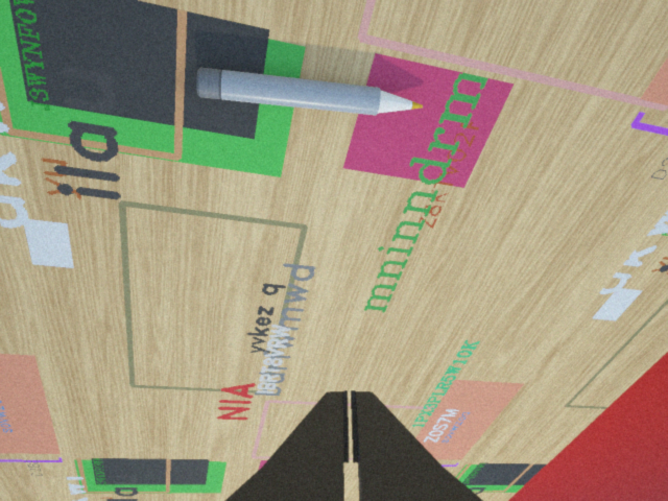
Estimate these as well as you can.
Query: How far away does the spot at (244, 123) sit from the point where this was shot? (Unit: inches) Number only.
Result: 9
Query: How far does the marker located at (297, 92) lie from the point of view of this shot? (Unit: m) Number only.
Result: 0.20
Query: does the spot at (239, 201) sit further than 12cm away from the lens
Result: yep
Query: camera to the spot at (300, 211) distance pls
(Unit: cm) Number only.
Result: 25
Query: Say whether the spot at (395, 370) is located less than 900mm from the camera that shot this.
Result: yep
